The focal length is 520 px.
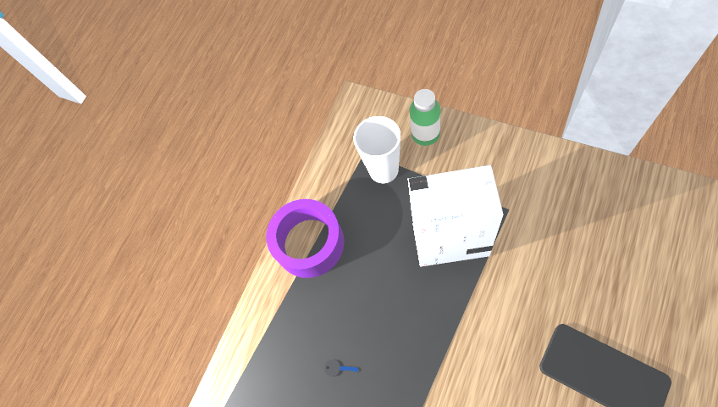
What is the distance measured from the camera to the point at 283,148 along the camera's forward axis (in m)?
1.960

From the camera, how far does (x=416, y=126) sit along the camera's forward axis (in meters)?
0.778

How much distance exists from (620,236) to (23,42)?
79.10 inches

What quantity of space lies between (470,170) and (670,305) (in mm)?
334

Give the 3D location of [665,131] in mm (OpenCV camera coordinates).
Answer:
(1045, -244, 1784)

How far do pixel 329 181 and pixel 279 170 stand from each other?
44.67 inches

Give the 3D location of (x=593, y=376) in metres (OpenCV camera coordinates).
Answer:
(0.296, 0.217, 0.659)

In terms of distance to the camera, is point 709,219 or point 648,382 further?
point 709,219

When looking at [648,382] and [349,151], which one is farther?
[349,151]

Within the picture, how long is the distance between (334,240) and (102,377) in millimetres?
1380

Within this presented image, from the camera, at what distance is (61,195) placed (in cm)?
201.3

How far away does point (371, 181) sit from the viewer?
81.1 centimetres

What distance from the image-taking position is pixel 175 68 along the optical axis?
2178 millimetres

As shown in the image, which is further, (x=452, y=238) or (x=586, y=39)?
(x=586, y=39)

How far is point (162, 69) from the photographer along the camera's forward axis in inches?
85.97

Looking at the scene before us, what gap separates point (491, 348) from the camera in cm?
69.6

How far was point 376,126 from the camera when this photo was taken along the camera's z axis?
74.8cm
